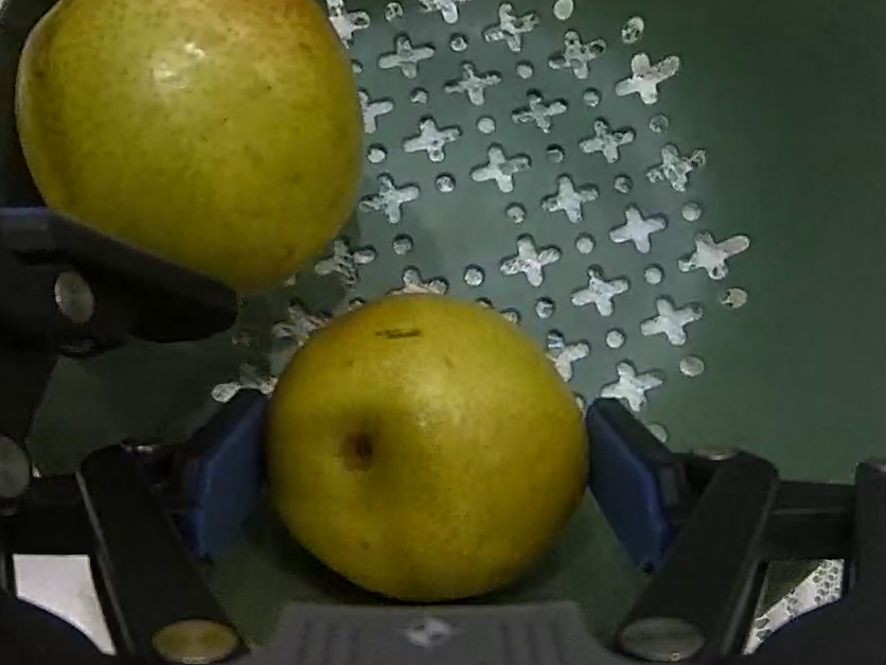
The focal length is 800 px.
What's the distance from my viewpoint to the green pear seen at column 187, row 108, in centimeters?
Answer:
It's roughly 12.2 centimeters from the lens.
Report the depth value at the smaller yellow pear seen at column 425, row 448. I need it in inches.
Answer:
4.6 inches, roughly.
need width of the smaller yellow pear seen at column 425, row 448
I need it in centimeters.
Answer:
Around 5.5 centimeters, I'd say.
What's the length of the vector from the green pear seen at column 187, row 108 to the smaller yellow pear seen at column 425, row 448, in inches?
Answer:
My estimate is 2.6 inches.
